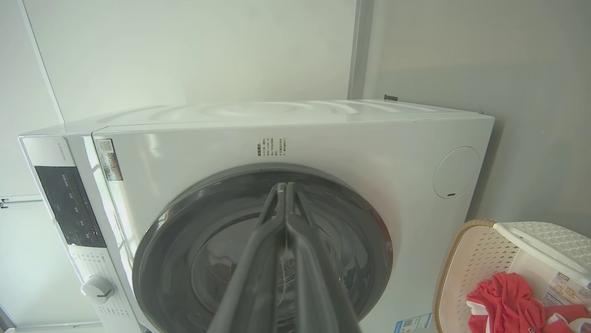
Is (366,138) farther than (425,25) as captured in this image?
No

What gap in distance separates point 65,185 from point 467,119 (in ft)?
2.42

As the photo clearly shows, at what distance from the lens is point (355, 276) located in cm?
48.1

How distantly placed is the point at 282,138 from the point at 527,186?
454 millimetres

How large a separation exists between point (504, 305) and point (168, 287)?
2.030ft

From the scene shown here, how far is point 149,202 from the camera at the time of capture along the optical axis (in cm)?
38.2

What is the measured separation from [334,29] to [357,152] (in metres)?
0.72

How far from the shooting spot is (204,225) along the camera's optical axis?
402 millimetres

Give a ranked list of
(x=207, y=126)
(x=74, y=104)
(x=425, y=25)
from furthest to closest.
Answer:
(x=74, y=104), (x=425, y=25), (x=207, y=126)

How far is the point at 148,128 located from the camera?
1.141ft

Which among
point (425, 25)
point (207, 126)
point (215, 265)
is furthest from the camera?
point (425, 25)

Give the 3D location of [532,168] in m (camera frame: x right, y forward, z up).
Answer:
(0.421, 0.385, 0.029)

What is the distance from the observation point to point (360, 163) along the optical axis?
0.42m

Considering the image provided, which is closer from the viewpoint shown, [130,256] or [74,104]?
[130,256]

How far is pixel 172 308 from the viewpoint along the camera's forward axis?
451 millimetres

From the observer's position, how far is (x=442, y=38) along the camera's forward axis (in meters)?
0.57

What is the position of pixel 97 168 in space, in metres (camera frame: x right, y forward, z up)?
(-0.316, 0.353, 0.026)

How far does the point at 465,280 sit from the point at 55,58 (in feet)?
4.61

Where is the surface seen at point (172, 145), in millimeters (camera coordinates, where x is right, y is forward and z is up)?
(-195, 357, 61)

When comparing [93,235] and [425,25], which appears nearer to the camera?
[93,235]

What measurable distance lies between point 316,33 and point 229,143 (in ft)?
2.44

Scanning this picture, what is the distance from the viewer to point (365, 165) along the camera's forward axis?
1.380 ft

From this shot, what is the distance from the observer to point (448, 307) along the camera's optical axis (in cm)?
45.6
